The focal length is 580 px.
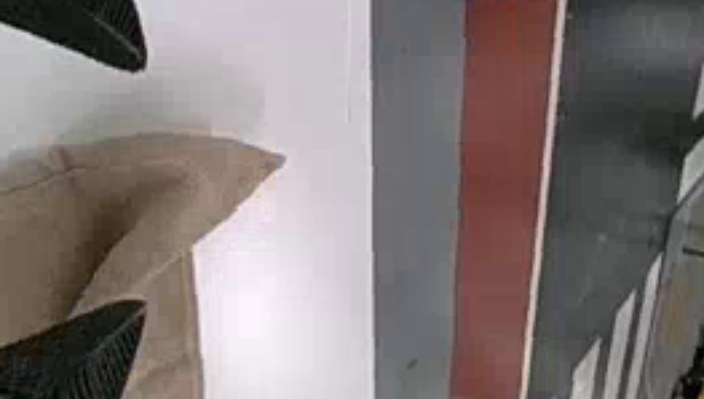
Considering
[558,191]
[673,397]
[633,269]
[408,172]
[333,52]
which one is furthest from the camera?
[673,397]

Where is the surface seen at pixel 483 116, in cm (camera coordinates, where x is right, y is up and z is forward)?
(53.6, 34.1, 235.6)

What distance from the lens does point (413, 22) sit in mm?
1857

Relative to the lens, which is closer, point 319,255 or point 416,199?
point 319,255

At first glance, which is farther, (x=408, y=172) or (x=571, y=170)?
(x=571, y=170)

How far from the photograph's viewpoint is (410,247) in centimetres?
215.5

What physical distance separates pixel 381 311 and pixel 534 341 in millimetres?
1755

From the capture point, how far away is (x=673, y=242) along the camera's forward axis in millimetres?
6143

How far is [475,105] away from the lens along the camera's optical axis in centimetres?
228.5

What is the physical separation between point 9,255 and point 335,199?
0.257 meters

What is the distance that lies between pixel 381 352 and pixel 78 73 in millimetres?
1959

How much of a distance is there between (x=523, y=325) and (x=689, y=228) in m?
4.451

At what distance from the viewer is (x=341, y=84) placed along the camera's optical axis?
473 mm

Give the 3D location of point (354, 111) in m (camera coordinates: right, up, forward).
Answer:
(0.002, 0.075, 0.492)

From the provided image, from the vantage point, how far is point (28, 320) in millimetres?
327

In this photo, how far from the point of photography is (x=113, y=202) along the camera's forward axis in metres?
0.342

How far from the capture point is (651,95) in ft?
14.181

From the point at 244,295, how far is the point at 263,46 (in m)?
0.187

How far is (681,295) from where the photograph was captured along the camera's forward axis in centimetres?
713.8

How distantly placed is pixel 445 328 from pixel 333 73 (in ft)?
7.226

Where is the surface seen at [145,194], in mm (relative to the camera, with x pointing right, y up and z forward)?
(-122, 3, 345)

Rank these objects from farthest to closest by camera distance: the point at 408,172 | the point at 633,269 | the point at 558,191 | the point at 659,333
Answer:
the point at 659,333, the point at 633,269, the point at 558,191, the point at 408,172

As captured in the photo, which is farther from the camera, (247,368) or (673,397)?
(673,397)
